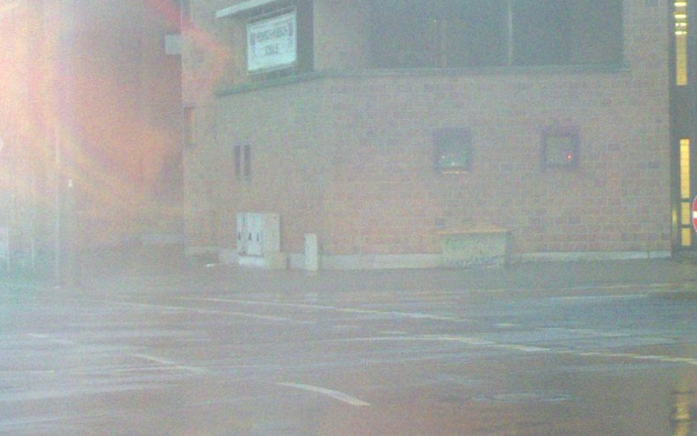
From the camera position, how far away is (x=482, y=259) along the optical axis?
6528 cm

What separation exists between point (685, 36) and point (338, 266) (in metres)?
9.32

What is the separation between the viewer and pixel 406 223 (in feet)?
219

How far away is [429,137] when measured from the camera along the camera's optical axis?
66.8 m

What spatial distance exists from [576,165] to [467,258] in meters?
3.21

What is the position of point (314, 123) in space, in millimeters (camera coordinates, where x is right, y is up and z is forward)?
(-813, 2241, 70704)

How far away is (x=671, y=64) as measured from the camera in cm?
6640

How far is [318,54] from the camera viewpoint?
7062 cm

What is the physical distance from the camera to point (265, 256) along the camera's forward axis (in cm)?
7383

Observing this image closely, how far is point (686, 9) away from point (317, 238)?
1040 cm

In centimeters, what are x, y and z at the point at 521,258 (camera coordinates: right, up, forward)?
(381, -88, 6513)

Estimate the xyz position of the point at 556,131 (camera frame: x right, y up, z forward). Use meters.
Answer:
(4.67, 1.95, 66.56)

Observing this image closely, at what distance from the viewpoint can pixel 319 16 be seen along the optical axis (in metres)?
70.6

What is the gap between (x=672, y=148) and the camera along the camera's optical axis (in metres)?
66.5

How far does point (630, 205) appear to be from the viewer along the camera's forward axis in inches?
2617
